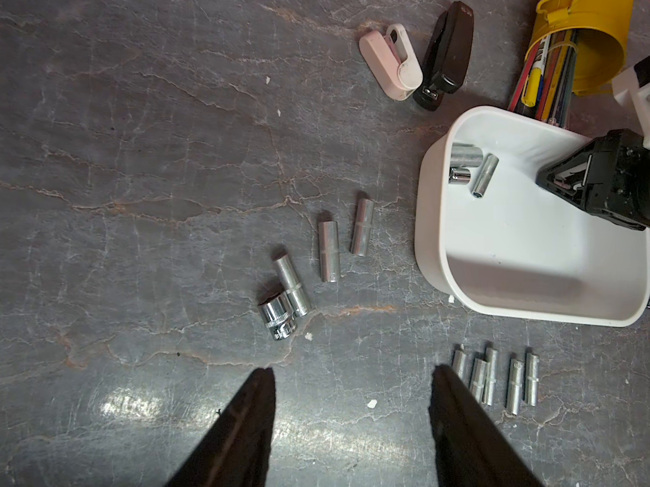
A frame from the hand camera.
Q1. Find the distance between the yellow pen cup and the camera. (in centimetres)
A1. 32.0 cm

Q2. Need the closer of the pink-white clip and the white storage box to the camera.
A2. the pink-white clip

Q3. please estimate depth for the black stapler
(in centimetres)
A3. 30.3 cm

Q4. Measured side to side, is the pink-white clip larger than 8 cm?
A4. nope

